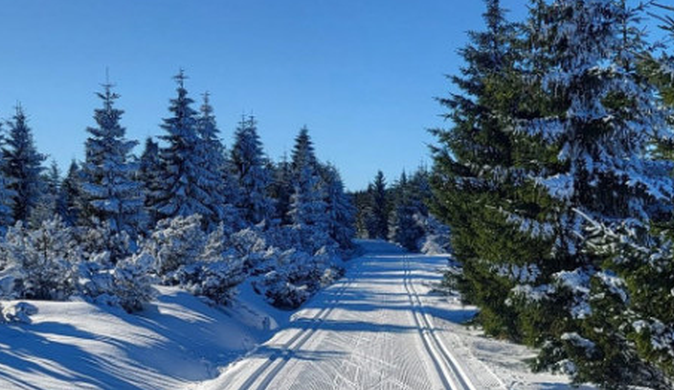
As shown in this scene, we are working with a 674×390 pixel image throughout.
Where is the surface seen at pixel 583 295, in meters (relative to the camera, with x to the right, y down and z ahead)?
(4.73, 1.92, 10.85)

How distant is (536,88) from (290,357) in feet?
25.9

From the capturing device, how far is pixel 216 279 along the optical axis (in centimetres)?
1970

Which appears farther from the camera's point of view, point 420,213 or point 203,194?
point 420,213

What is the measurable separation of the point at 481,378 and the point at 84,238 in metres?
17.2

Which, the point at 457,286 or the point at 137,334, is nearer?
the point at 137,334

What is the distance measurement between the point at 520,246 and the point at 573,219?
1.24 m

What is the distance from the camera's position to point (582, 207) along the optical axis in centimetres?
1115

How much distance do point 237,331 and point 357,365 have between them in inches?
252

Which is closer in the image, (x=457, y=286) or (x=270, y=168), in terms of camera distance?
(x=457, y=286)

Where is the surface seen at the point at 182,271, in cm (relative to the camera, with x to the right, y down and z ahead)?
(-538, 266, 2031)

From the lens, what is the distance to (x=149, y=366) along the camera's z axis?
38.0 ft

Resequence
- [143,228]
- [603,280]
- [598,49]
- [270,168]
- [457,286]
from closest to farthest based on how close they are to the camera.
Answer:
1. [603,280]
2. [598,49]
3. [457,286]
4. [143,228]
5. [270,168]

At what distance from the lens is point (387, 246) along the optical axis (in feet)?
247

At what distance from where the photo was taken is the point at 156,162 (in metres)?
39.2

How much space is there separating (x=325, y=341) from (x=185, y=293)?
6285mm

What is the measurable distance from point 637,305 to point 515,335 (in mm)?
10183

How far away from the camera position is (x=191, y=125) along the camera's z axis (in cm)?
3290

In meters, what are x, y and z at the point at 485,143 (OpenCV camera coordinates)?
(4.23, -1.46, 16.05)

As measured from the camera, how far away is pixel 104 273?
15880 mm

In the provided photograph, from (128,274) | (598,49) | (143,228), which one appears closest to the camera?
(598,49)

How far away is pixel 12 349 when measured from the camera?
10258 mm

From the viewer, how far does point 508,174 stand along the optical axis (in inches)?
544
